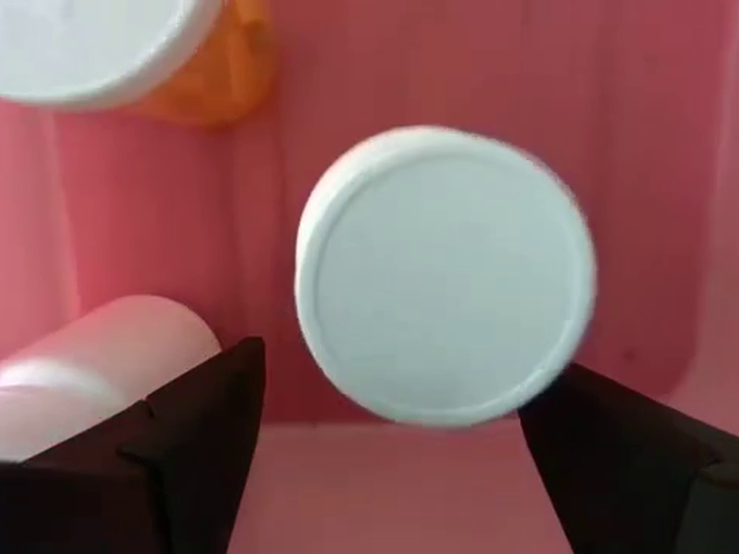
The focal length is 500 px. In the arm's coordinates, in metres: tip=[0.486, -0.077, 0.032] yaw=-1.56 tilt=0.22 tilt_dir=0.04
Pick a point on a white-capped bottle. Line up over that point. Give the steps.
White-capped bottle: at (444, 274)
Going straight down, the gripper lands at: (389, 339)
Offset right in the image ≈ 0.002 m
Offset up in the image ≈ 0.026 m
Image right, in the arm's axes = (cos(yaw), sin(yaw)) = (cos(-1.56), sin(-1.56)) = (0.011, -1.000)
Image up, in the arm's axes = (-sin(yaw), cos(yaw)) = (1.000, 0.011)
Move = offset right * image right + offset up * image up = 0.002 * (0.011, -1.000) + 0.026 * (1.000, 0.011) = (0.026, -0.002) m
Target = tip + move = (0.486, -0.077) + (0.026, -0.002) = (0.512, -0.079) m
Distance to move = sqrt(0.026^2 + (-0.002)^2) = 0.026 m
Lined up already (within 0.02 m)? 0.026 >= 0.02, so no
